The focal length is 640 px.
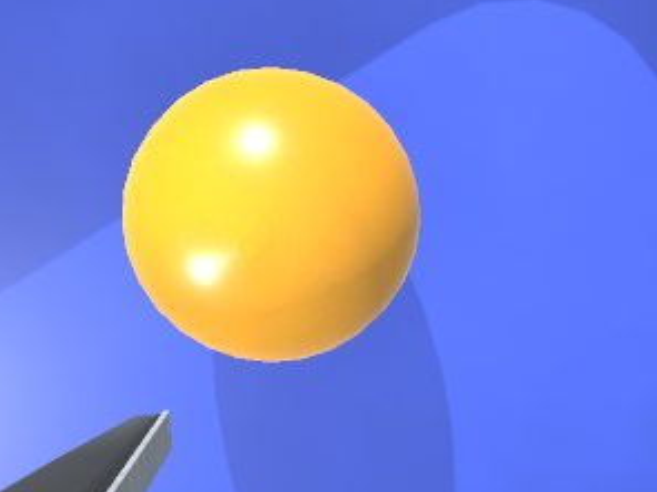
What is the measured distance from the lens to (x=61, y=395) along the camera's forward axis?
202 mm

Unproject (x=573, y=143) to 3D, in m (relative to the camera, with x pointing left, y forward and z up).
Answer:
(-0.068, 0.173, 0.029)

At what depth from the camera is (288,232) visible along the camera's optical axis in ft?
0.384

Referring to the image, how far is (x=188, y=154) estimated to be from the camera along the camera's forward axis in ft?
0.398

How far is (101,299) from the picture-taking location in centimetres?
19.4

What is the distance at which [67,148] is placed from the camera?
7.25 inches

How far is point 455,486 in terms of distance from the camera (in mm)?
199

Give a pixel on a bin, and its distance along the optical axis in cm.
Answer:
[562, 112], 17.1 cm

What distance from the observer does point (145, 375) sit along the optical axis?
0.198 m

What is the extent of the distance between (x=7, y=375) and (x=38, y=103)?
0.270 ft

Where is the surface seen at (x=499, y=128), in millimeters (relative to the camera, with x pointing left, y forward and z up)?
(-48, 174, 33)

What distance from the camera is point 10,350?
20.0 cm

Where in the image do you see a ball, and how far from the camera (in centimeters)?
(270, 214), 11.7 centimeters
